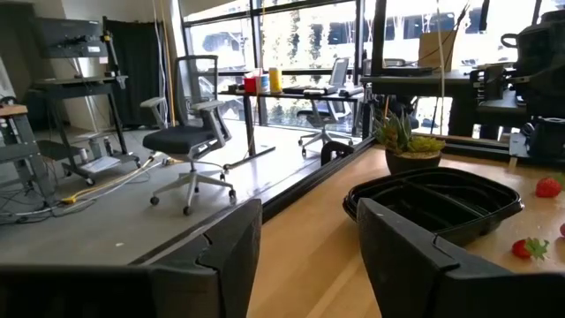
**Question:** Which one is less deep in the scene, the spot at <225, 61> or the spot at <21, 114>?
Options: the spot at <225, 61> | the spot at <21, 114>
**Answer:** the spot at <21, 114>

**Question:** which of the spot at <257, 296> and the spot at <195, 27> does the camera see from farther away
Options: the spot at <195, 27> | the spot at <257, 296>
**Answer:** the spot at <195, 27>

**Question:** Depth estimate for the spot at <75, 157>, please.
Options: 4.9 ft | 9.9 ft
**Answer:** 9.9 ft

